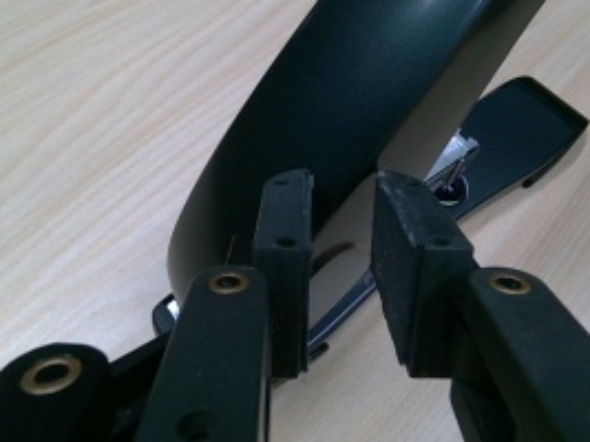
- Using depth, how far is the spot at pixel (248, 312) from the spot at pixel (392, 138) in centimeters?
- 5.3 cm.
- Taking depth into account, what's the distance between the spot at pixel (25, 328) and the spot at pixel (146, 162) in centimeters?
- 8.8 cm.
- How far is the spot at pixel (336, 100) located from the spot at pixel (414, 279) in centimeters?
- 4.2 cm.
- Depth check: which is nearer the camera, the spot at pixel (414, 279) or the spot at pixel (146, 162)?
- The spot at pixel (414, 279).
